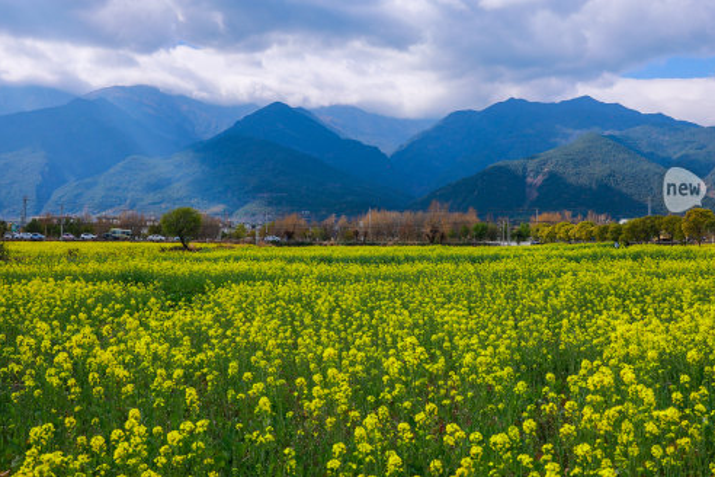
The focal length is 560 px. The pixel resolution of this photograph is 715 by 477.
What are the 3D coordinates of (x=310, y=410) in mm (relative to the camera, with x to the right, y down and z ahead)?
(-590, 2275, 7731)

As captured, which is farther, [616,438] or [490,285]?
[490,285]

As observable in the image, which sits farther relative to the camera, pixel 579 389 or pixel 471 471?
pixel 579 389

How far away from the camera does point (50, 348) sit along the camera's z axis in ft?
39.1

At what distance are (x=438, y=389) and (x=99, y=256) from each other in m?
33.9

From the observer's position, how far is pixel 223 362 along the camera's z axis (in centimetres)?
1019

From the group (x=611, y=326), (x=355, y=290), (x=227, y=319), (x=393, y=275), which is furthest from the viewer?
(x=393, y=275)

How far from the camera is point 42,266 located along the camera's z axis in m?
27.5

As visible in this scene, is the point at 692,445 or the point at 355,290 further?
the point at 355,290

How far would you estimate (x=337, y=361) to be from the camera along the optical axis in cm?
1017

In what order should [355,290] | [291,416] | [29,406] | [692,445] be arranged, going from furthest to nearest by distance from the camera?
[355,290]
[29,406]
[291,416]
[692,445]

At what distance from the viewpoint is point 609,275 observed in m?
20.6

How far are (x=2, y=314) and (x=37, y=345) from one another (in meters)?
3.01

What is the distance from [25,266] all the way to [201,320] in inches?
727

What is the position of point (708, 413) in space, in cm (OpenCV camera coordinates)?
(472, 234, 729)

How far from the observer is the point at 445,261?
3158cm

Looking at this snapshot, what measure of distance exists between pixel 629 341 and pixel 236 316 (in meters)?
8.69

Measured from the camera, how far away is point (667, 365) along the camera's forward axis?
30.3 ft

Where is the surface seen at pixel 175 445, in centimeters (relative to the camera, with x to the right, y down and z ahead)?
(-188, 216, 626)

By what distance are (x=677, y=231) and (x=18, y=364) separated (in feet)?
240

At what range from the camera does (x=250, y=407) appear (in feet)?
28.3

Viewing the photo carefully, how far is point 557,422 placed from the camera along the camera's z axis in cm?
759

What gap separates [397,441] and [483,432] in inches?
41.3
